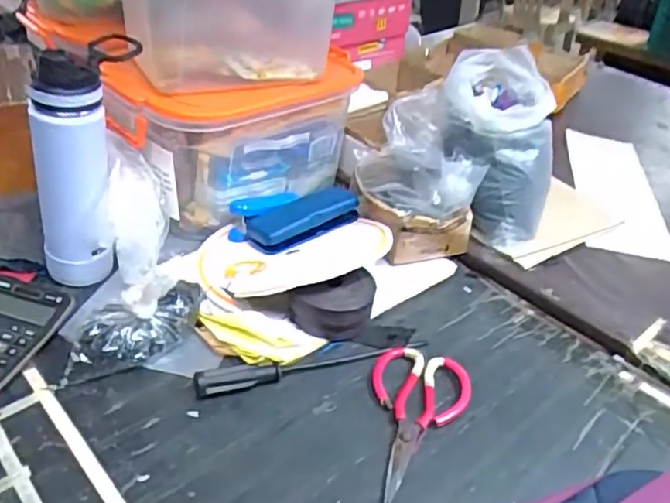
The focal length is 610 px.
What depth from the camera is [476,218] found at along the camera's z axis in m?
0.832

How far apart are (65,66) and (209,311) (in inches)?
11.58

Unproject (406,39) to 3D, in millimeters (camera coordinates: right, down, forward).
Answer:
(137, -408, 1175)

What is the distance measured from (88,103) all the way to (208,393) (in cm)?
31.9

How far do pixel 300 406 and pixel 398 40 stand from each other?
817 millimetres

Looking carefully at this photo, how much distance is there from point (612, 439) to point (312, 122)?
1.767 ft

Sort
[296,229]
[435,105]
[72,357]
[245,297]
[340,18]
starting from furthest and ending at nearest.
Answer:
[340,18] → [435,105] → [296,229] → [245,297] → [72,357]

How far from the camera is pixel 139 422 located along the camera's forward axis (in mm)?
584

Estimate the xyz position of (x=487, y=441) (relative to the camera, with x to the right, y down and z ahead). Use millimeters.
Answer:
(149, 186, 601)

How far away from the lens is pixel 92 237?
0.689 m

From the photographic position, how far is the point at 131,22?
0.773 m

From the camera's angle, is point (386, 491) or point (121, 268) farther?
point (121, 268)

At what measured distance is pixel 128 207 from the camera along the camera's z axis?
69.1 centimetres

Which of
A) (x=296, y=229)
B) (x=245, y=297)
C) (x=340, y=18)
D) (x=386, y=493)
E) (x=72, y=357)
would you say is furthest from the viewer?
(x=340, y=18)

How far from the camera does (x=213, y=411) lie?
0.604m

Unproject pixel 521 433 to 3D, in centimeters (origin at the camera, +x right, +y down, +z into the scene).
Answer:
(18.7, 18.2, 61.1)

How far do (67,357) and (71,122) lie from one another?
23.8 cm

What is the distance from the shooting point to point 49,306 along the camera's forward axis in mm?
666

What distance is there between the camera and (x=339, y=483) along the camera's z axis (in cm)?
54.7

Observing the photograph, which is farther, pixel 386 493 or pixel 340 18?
pixel 340 18

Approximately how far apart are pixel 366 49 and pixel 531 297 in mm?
602

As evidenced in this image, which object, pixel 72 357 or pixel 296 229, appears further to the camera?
pixel 296 229

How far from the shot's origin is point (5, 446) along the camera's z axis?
0.551 meters
